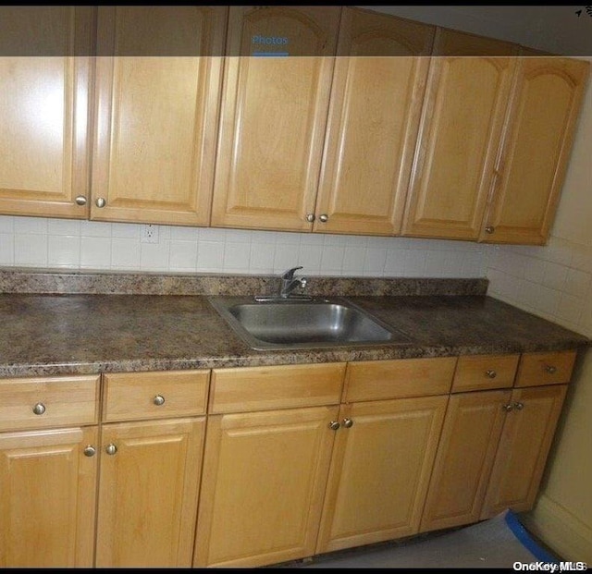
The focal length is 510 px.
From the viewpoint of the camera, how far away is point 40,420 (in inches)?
52.9

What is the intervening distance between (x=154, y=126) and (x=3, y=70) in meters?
0.42

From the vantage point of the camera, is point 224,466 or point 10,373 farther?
point 224,466

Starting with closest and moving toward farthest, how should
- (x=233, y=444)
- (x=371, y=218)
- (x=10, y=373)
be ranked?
1. (x=10, y=373)
2. (x=233, y=444)
3. (x=371, y=218)

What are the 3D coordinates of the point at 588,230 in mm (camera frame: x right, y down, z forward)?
(1195, -230, 2076)

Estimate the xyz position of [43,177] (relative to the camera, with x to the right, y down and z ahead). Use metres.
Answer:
(-0.75, -0.33, 1.51)

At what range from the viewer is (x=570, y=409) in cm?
215

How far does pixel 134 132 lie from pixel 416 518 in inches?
67.0

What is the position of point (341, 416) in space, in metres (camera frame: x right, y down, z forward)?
(0.15, 0.43, 1.69)

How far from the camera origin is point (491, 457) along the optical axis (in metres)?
2.01

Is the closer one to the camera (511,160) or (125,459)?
(125,459)

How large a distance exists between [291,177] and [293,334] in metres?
0.67

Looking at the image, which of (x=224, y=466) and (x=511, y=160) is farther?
(x=511, y=160)

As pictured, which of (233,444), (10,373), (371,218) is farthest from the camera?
(371,218)

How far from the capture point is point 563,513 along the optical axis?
7.08ft

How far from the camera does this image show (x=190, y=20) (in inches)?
59.6

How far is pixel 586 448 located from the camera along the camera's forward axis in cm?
209

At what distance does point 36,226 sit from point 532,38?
220 centimetres

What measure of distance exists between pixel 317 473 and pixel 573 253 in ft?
4.58

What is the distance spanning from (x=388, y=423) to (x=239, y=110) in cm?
117

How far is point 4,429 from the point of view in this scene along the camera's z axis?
4.32ft

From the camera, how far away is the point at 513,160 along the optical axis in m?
2.03

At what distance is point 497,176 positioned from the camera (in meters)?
2.02
